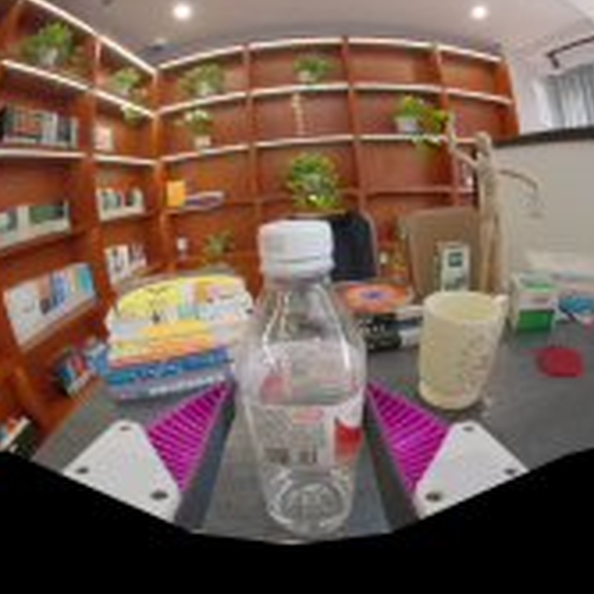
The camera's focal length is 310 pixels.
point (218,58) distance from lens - 78.0 in
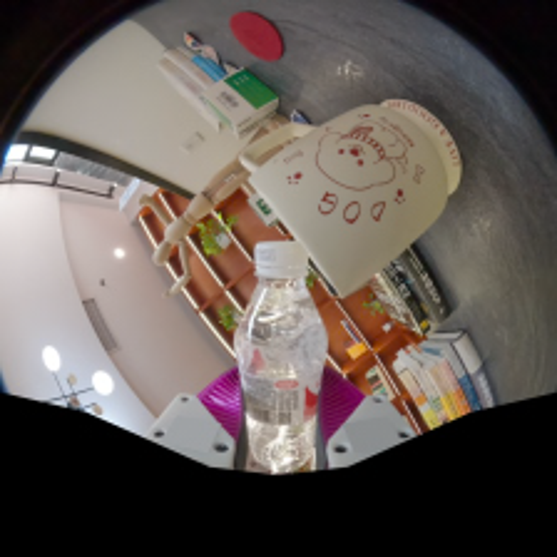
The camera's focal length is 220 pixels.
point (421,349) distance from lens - 12.3 in
